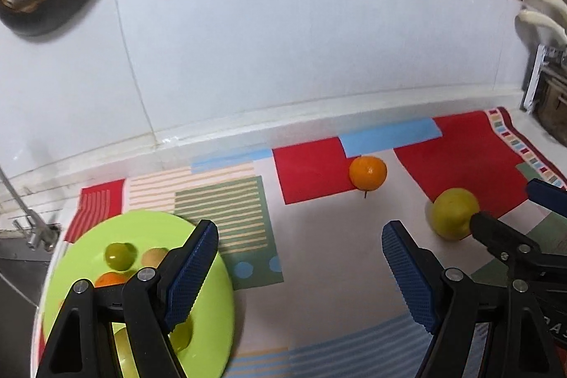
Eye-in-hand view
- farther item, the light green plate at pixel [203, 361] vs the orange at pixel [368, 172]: the orange
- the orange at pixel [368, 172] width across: 40 millimeters
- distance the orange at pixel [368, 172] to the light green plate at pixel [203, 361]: 228 millimeters
